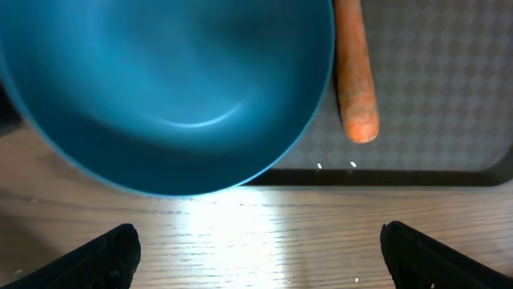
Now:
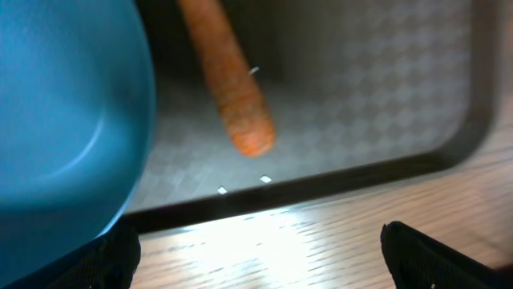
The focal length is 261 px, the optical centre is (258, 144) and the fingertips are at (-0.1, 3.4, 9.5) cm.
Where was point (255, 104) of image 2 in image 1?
[373, 104]
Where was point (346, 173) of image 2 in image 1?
[411, 174]
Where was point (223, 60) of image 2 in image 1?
[361, 68]
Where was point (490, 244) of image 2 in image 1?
[504, 256]
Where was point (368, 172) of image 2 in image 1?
[426, 177]
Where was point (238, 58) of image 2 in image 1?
[370, 68]
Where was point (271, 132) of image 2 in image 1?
[378, 127]
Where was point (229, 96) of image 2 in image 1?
[359, 94]
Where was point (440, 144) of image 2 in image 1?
[486, 168]
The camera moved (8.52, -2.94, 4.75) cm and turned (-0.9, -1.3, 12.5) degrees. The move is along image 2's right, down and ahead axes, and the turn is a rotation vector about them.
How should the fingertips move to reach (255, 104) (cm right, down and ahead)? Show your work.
Same point in image 1: (373, 104)
Lens distortion: small
Without the rotation = (373, 104) rotated by (0.9, 1.3, -12.5) degrees = (368, 74)
Parallax in x = 368 - 255 = 113 px
Pixels from centre = 368 - 258 = 110 px
Depth = (focal length * move right - pixels from centre * move ahead) / parallax = (261 * 8.52 - 110 * 4.75) / 113 = (2223.72 - 522.5) / 113 = 1701.22 / 113 = 15.1 cm
Right of the camera = (x - centre x) * depth / focal length = (255 - 258) * 15.1 / 261 = -0.2 cm
Down from the camera = (y - centre y) * depth / focal length = (104 - 144) * 15.1 / 261 = -2.3 cm
From the fingertips = (right, down, depth) - fingertips = (-0.2, -2.3, 15.1) - (-0.1, 3.4, 9.5) = (-0.1, -5.7, 5.6) cm
If I closed now, would that point be between the fingertips? no
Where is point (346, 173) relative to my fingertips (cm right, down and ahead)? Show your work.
Same point in image 1: (411, 174)
Lens distortion: small
Without the rotation = (411, 174) rotated by (0.9, 1.3, -12.5) degrees = (421, 135)
Parallax in x = 421 - 346 = 75 px
Pixels from centre = 421 - 258 = 163 px
Depth = (focal length * move right - pixels from centre * move ahead) / parallax = (261 * 8.52 - 163 * 4.75) / 75 = (2223.72 - 774.25) / 75 = 1449.47 / 75 = 19.3 cm
Right of the camera = (x - centre x) * depth / focal length = (346 - 258) * 19.3 / 261 = 6.5 cm
Down from the camera = (y - centre y) * depth / focal length = (173 - 144) * 19.3 / 261 = 2.1 cm
From the fingertips = (right, down, depth) - fingertips = (6.5, 2.1, 19.3) - (-0.1, 3.4, 9.5) = (6.6, -1.3, 9.8) cm
If I closed now, would that point be between the fingertips? no
